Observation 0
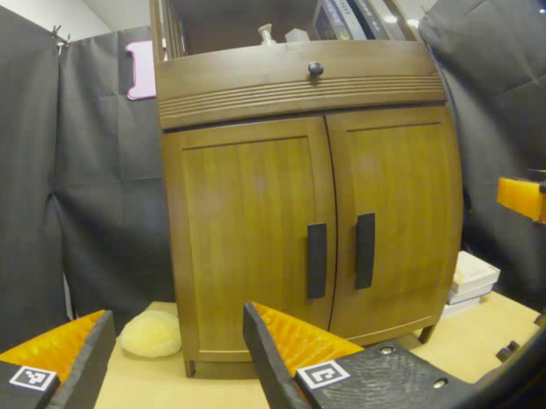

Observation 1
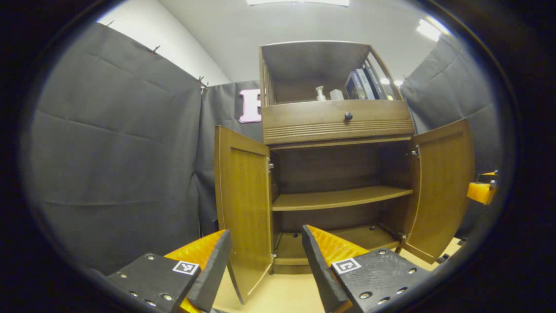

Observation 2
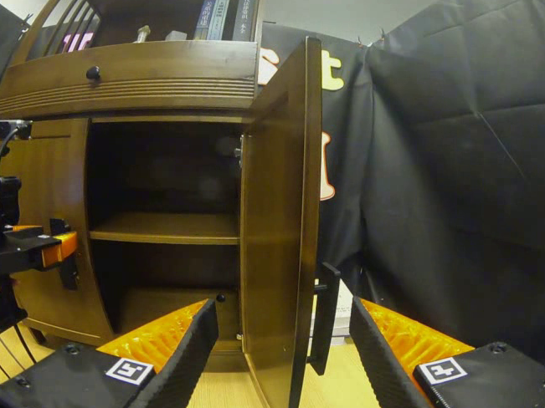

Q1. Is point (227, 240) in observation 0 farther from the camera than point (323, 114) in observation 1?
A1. no

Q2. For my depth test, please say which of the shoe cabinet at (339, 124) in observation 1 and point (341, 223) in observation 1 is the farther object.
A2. point (341, 223) in observation 1

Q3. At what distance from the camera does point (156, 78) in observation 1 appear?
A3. 770 mm

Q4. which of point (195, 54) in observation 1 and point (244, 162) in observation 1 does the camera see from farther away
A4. point (195, 54) in observation 1

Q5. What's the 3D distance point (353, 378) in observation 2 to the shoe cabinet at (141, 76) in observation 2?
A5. 802 mm

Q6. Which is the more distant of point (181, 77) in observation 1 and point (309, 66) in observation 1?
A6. point (181, 77) in observation 1

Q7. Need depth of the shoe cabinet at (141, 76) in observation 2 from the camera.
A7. 357 mm

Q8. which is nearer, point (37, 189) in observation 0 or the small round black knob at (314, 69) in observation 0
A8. the small round black knob at (314, 69) in observation 0

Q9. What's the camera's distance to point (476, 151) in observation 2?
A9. 595 mm

